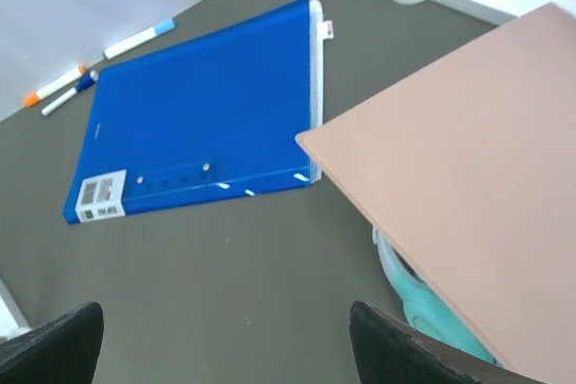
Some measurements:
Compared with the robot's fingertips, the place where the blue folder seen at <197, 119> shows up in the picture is higher.
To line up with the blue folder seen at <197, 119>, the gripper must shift left.
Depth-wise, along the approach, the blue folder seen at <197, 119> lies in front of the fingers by 35.2 cm.
